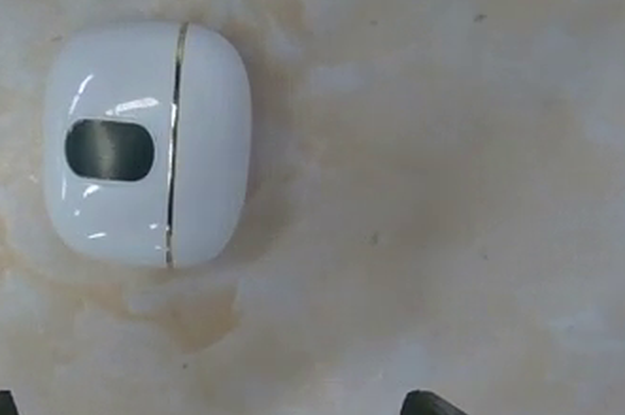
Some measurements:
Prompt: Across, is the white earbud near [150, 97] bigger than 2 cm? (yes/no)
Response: Yes

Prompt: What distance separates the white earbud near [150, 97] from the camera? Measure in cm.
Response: 16.7

